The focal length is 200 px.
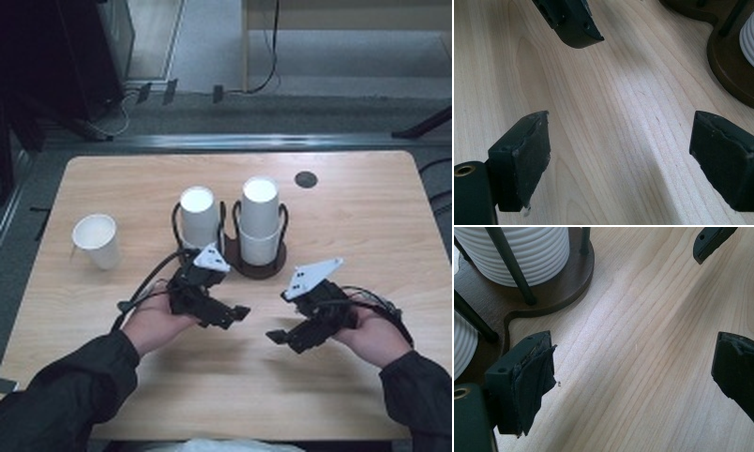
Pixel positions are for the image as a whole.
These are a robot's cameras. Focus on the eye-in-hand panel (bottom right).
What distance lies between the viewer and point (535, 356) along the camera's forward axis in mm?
83

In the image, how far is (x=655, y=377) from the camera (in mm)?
152

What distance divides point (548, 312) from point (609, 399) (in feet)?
0.27

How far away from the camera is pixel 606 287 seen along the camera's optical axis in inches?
7.05

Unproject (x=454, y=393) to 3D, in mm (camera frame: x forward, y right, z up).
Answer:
(64, -46, -17)

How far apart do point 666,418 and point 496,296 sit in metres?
0.15

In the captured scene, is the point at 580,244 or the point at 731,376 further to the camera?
the point at 580,244

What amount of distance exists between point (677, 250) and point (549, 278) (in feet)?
0.44

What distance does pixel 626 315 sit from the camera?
17.0cm

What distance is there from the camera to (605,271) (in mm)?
186

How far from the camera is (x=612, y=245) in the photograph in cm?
19.8

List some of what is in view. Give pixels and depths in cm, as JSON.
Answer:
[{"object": "dark cup stand", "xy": [554, 293], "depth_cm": 16.0}]

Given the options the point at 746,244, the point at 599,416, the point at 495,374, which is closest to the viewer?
the point at 495,374

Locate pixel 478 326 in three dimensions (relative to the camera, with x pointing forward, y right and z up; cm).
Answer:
(12.1, -7.3, 0.7)

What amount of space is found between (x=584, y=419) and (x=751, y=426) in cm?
12.1

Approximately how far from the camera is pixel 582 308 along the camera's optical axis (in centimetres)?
16.9

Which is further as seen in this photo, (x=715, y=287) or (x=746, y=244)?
(x=746, y=244)

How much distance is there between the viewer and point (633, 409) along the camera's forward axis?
0.465ft
